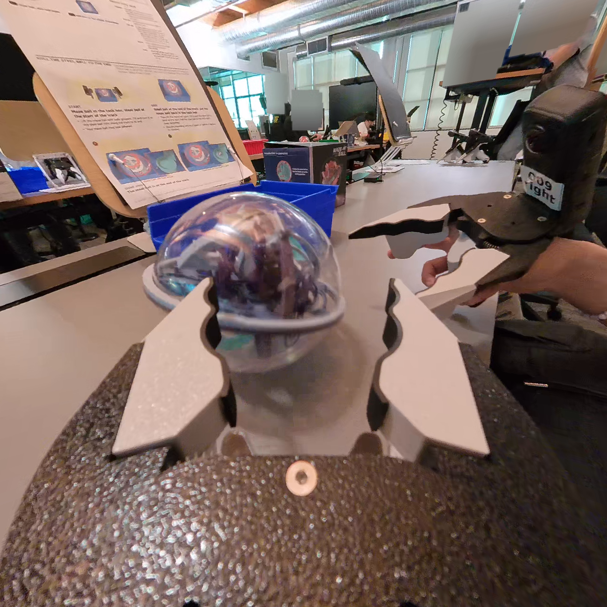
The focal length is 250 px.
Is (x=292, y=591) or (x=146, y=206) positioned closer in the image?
(x=292, y=591)

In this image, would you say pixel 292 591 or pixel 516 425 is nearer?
pixel 292 591

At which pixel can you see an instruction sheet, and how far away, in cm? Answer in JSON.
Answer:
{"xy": [137, 108], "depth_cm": 45.6}

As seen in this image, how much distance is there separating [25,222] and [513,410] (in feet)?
6.290

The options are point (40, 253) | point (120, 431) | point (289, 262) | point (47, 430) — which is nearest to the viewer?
point (120, 431)

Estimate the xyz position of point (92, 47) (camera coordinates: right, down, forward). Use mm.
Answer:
(-350, -423, 421)

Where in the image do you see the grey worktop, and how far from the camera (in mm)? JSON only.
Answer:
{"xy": [65, 345], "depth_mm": 297}

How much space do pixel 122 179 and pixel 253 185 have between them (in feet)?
0.838

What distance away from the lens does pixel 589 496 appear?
200mm

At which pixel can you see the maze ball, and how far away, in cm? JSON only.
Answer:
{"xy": [249, 279], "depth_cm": 15.9}

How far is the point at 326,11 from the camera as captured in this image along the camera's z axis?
15.723ft

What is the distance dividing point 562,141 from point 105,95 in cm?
61.0

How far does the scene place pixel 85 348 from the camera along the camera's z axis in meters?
0.291

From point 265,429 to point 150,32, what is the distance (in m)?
0.744

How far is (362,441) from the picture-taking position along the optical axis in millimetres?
62

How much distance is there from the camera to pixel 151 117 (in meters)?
0.469

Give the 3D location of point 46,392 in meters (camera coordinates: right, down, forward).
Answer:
(-0.244, 0.084, 0.242)

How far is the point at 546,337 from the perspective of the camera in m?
0.362

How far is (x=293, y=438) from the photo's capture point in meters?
0.193

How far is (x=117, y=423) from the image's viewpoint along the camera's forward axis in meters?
0.063
